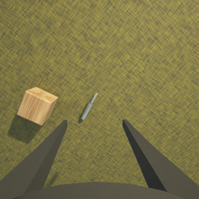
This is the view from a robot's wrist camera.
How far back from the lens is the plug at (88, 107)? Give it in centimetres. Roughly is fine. 22
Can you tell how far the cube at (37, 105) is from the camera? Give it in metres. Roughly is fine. 0.19
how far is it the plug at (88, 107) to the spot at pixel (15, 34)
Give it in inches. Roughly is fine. 6
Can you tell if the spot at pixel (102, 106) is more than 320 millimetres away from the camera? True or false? false
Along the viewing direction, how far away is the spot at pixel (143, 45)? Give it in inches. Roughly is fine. 8
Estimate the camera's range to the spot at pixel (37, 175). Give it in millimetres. 65
